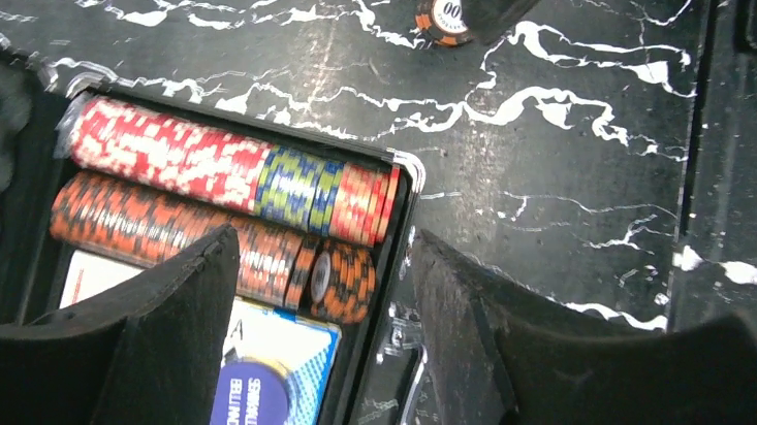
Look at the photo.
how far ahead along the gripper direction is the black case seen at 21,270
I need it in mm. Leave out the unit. 37
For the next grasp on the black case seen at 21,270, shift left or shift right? left
